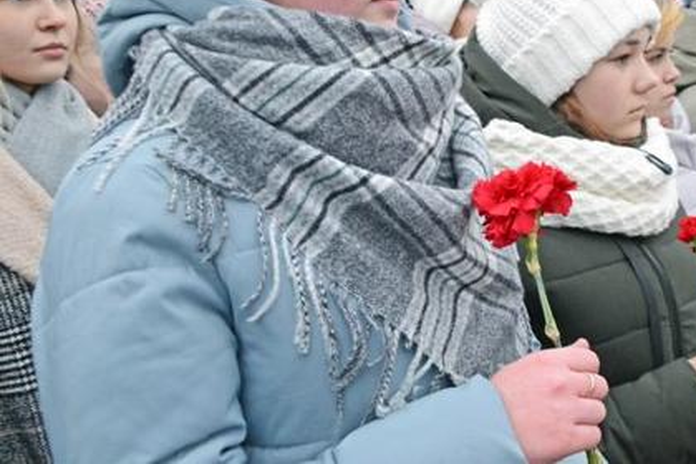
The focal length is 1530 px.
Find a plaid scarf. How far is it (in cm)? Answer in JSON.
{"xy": [343, 176], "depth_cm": 145.7}
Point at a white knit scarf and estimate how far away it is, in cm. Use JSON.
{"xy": [599, 178], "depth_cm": 194.4}
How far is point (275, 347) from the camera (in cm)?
143.1
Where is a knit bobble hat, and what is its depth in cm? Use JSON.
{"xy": [560, 19], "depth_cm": 206.5}
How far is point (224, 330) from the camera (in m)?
1.419
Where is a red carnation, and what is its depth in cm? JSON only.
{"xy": [521, 201], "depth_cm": 140.7}
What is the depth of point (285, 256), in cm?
143.9
